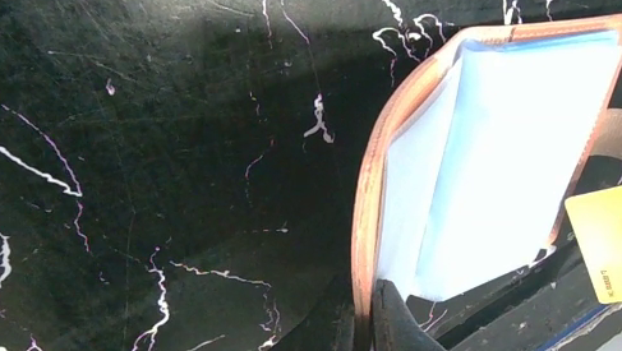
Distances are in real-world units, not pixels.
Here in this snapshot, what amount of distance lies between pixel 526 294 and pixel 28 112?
9.78 inches

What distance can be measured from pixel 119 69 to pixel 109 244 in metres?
0.046

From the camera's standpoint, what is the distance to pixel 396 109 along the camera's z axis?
0.462 ft

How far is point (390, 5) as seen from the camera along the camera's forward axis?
0.145 metres

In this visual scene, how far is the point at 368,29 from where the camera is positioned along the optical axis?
0.147m

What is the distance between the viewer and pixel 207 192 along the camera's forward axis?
0.150m

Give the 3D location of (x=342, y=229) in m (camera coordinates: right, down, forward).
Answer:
(0.011, 0.018, 0.182)

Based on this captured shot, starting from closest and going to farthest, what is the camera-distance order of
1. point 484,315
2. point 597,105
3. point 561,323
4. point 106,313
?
1. point 106,313
2. point 597,105
3. point 484,315
4. point 561,323

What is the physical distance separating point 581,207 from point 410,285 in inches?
3.21

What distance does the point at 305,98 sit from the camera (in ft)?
0.487

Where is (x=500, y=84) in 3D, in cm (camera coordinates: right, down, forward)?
(5.5, -2.6, 15.7)

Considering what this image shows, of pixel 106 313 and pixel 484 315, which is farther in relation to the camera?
pixel 484 315

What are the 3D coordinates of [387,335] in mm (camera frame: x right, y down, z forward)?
(14, 28, 96)

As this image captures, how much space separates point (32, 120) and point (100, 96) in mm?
14

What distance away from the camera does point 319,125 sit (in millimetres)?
156

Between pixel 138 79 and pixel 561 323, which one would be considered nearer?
pixel 138 79

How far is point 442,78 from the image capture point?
0.517 feet

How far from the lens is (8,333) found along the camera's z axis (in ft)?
0.477

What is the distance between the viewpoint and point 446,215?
0.578 feet

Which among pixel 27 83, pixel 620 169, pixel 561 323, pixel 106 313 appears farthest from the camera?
pixel 561 323

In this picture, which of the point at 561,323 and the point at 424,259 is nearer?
the point at 424,259

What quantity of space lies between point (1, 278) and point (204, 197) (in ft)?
0.166
